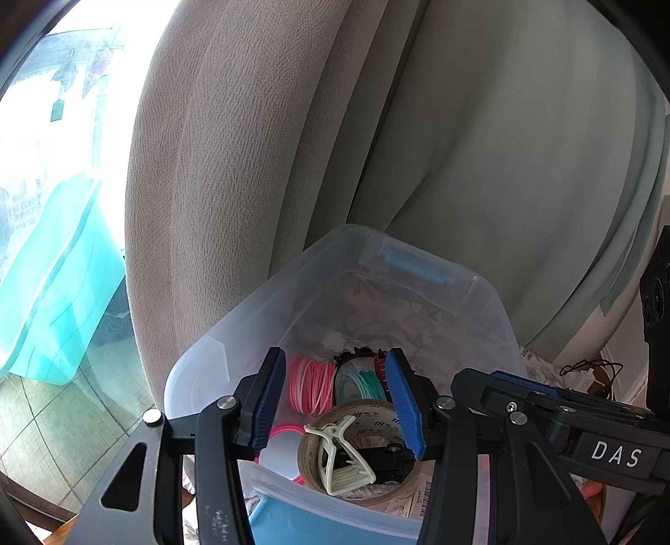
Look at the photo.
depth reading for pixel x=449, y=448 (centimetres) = 5.7
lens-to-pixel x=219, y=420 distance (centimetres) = 6.9
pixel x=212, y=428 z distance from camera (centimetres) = 6.5
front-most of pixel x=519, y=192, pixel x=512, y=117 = pixel x=512, y=117
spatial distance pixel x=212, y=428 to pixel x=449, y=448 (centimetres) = 7.1
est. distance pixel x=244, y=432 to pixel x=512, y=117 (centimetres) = 58.9
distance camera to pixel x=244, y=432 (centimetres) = 6.8
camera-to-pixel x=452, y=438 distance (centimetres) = 6.1
